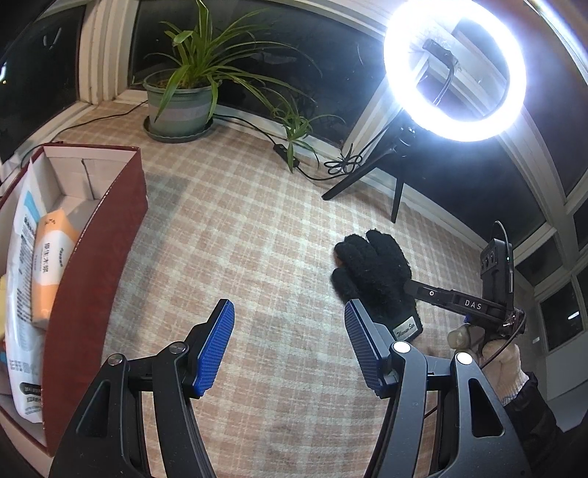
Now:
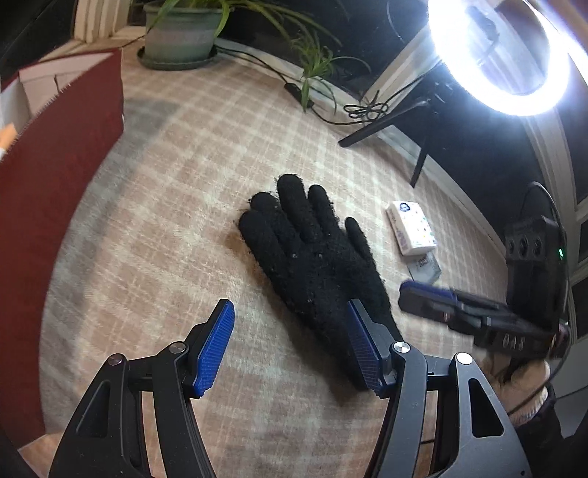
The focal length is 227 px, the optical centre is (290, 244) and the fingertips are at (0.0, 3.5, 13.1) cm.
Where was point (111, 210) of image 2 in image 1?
[151, 273]
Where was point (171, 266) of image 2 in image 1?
[200, 311]
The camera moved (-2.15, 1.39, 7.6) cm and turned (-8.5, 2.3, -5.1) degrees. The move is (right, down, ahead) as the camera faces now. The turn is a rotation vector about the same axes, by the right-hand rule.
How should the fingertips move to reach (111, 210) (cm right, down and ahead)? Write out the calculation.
Same point in image 1: (151, 273)
Lens distortion: too large to triangulate
Depth ≈ 14.3 cm
Right of the camera ≈ -14.8 cm
Down from the camera ≈ -2.8 cm
Offset = (right, down, depth) - fingertips = (-14.8, -2.8, 14.3) - (0.0, 3.5, 13.1) = (-14.8, -6.3, 1.2) cm
Between the fingers? no
